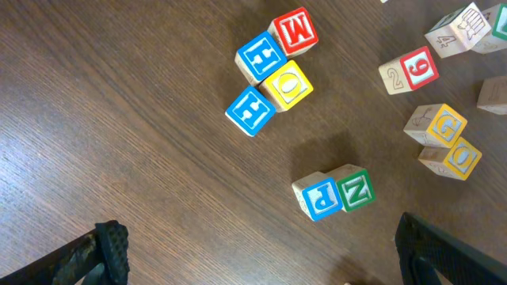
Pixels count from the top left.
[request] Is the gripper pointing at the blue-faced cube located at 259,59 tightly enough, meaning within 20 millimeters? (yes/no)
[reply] No
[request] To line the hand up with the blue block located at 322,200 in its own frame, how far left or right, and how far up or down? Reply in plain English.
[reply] Shift 59 millimeters right and 67 millimeters down.
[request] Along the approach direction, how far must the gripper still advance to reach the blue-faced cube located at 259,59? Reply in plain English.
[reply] 141 millimeters forward.
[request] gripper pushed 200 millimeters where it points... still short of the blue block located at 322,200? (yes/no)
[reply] No
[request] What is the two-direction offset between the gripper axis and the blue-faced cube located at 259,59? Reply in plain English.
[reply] Go 5 millimeters right and 42 millimeters up.
